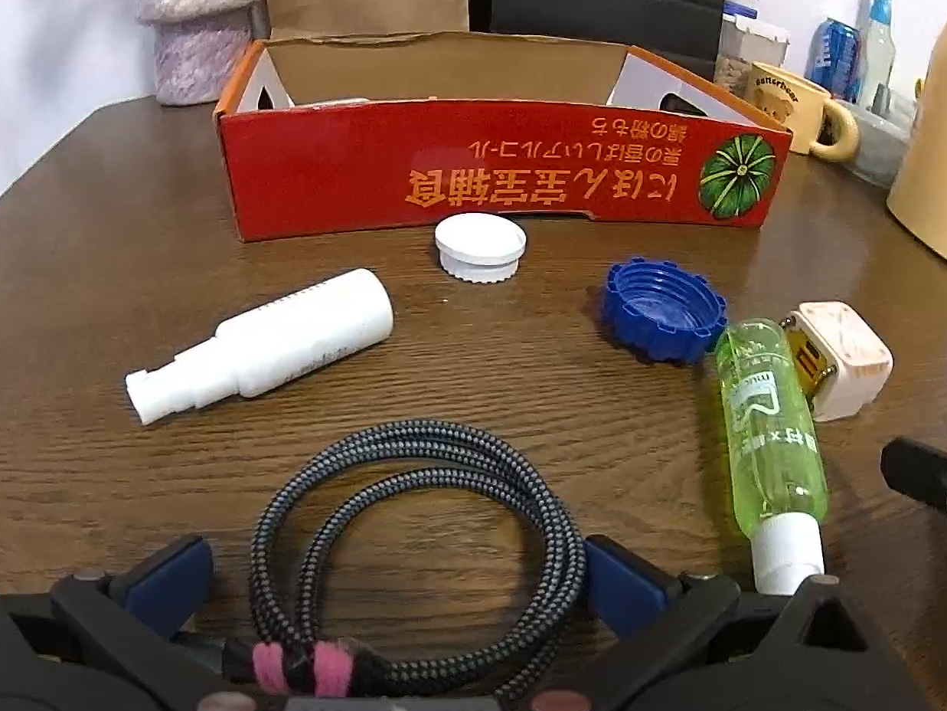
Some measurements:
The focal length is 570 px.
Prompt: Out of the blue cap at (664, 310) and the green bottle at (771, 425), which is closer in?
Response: the green bottle

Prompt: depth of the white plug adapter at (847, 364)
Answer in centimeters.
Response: 16.6 cm

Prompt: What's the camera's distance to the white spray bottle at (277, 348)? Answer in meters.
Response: 0.186 m

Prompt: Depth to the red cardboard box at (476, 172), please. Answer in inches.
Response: 10.3 in

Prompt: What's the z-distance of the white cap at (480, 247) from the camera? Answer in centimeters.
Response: 24.1 cm

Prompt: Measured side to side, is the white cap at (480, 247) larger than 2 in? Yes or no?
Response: no

